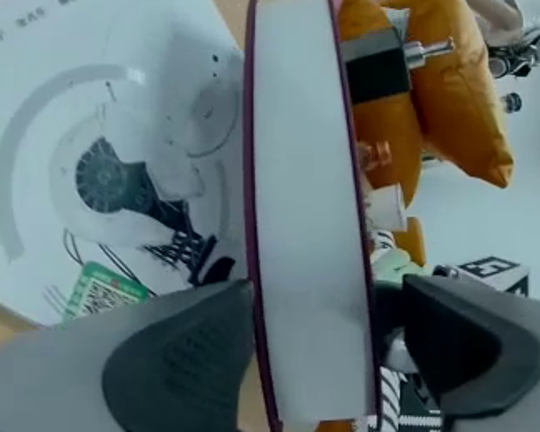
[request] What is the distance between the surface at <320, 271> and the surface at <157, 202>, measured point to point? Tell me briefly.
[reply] Just about 0.077 m.
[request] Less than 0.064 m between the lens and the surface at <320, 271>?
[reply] no
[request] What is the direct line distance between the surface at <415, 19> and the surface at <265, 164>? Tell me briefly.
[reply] Around 0.422 m.
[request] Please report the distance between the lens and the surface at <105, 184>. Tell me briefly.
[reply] The depth is 0.095 m.
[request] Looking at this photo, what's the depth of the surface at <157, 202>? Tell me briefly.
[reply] Depth: 0.115 m.
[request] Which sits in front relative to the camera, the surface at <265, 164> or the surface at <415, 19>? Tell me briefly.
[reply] The surface at <265, 164> is closer.
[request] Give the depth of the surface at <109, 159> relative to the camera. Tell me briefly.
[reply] It's about 0.095 m away.
